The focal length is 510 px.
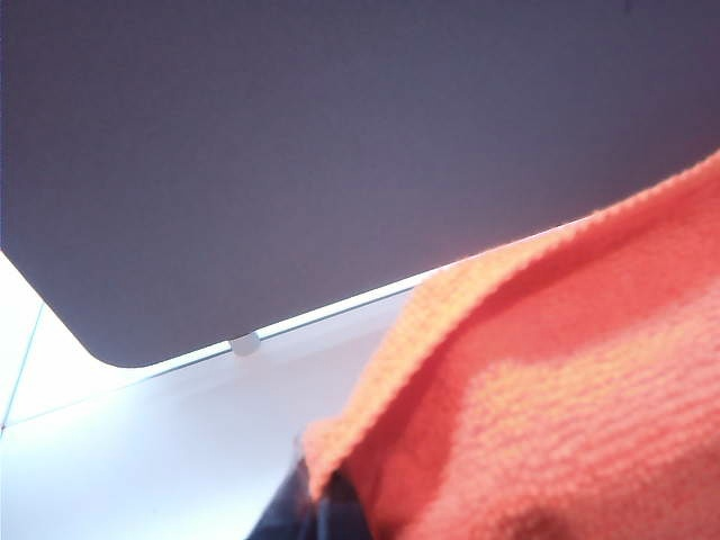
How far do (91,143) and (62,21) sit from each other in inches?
2.47

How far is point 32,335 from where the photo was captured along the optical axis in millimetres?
493

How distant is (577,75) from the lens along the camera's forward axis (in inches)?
13.56

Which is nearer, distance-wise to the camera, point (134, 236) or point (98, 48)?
point (98, 48)

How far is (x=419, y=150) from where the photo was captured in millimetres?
345

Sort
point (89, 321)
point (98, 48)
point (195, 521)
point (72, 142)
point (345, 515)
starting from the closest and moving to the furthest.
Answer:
1. point (345, 515)
2. point (98, 48)
3. point (72, 142)
4. point (195, 521)
5. point (89, 321)

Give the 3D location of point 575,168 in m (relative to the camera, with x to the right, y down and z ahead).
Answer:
(0.158, -0.079, 0.394)

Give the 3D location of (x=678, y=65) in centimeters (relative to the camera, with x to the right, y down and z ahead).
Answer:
(21.9, -14.6, 36.2)

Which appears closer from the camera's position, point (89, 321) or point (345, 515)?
point (345, 515)

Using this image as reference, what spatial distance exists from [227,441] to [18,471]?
6.35 inches

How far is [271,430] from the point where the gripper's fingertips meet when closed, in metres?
0.280

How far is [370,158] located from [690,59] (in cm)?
23.9

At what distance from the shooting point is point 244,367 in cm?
40.8

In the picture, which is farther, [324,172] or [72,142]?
[324,172]

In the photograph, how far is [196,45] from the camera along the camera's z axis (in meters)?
0.269

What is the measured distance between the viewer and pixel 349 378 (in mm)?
379

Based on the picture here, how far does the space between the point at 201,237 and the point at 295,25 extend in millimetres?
146

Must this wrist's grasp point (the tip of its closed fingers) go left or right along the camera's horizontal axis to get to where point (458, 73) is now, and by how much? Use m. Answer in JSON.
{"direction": "right", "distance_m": 0.065}

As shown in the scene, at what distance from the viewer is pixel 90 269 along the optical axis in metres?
0.331

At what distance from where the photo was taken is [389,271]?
0.406 m

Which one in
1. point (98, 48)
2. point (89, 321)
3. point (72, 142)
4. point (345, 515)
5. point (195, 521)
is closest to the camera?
point (345, 515)

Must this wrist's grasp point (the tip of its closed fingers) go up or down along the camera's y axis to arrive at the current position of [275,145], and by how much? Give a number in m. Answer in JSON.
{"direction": "up", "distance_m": 0.115}

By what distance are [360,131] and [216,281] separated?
147mm

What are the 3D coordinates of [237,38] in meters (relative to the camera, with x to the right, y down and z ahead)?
(-0.070, -0.124, 0.273)

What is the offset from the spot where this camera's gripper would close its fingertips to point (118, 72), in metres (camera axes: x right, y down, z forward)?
(-0.121, -0.141, 0.172)

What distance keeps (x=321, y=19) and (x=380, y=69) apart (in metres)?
0.045

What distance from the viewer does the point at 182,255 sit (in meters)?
0.344
